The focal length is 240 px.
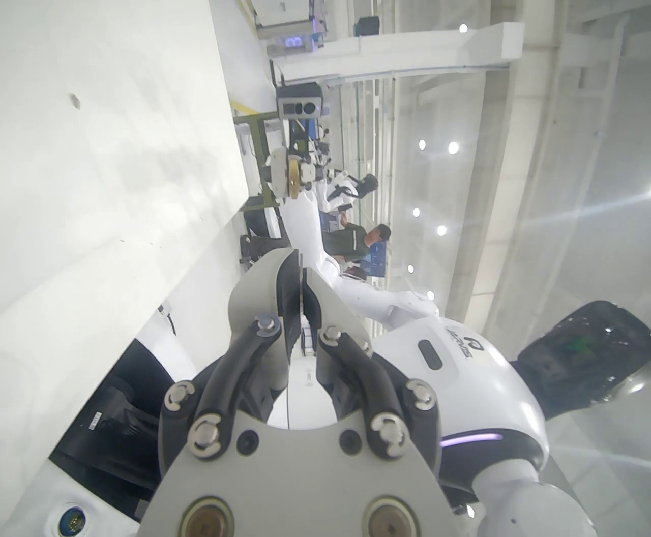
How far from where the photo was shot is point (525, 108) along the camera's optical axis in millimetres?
2748

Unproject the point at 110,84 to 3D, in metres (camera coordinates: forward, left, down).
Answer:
(0.261, 0.231, -0.219)

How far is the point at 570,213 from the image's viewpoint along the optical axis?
268.3 cm

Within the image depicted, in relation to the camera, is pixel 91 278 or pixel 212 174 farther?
pixel 212 174

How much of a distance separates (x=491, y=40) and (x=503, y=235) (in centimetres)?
257.5

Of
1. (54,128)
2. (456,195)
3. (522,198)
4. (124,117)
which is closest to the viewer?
(54,128)

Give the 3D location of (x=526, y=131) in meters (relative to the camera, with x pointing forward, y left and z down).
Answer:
(2.867, -2.772, -1.764)

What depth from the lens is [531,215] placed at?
315.9 centimetres

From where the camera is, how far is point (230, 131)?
671 millimetres

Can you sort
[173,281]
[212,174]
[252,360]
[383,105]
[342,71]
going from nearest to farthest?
[252,360] < [173,281] < [212,174] < [342,71] < [383,105]

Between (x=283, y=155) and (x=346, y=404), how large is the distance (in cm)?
28.6

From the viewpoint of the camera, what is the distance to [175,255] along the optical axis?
375mm

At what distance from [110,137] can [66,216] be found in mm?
119

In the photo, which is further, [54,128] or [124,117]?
[124,117]

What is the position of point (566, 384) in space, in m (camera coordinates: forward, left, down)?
(0.392, -0.458, 0.201)

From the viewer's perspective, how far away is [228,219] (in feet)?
2.015

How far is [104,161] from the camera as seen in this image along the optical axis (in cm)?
25.2

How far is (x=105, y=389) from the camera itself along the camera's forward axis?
0.587 m

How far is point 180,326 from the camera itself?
1.445 metres

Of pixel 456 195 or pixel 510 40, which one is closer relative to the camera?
pixel 510 40

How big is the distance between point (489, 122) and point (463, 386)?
450.7 centimetres

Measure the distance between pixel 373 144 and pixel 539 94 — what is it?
2837mm

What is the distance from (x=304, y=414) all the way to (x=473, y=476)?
0.270m
